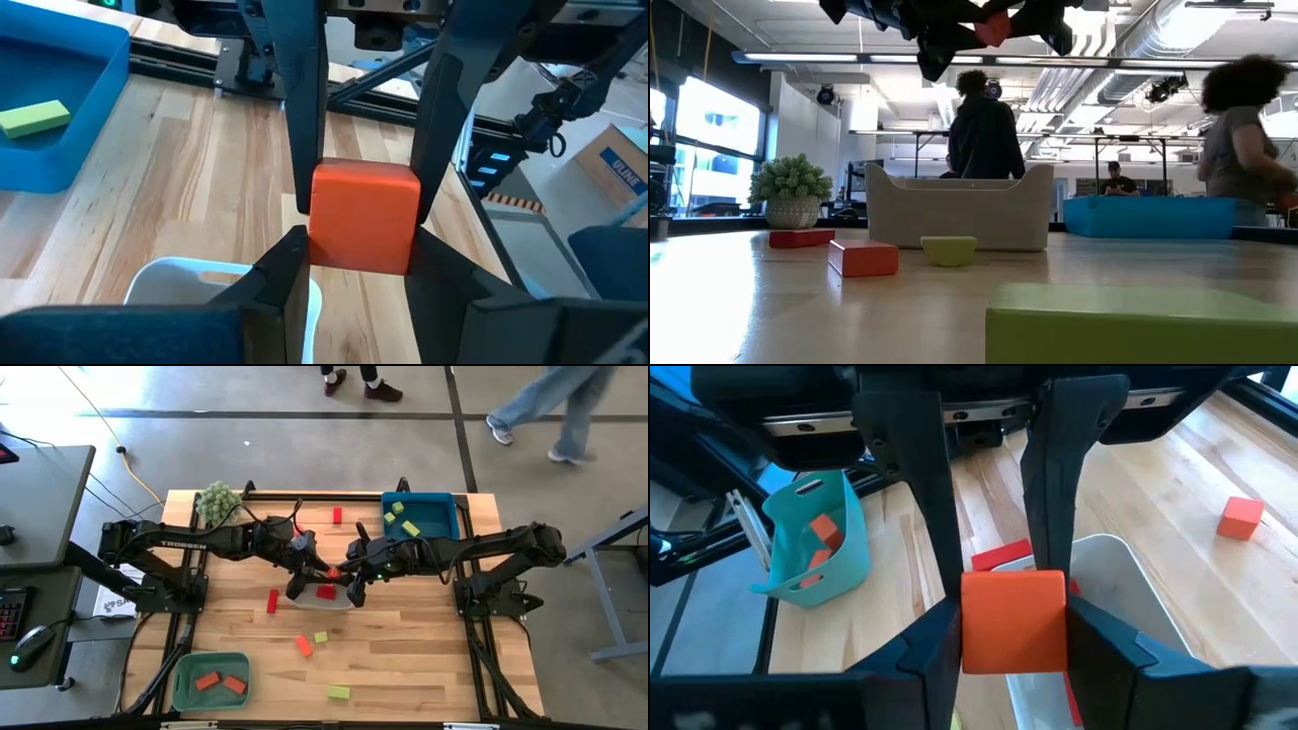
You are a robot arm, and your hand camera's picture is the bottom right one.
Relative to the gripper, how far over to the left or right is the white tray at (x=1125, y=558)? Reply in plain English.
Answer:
12.1 cm to the right, more or less.
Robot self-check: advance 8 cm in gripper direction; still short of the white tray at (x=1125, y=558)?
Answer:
Yes
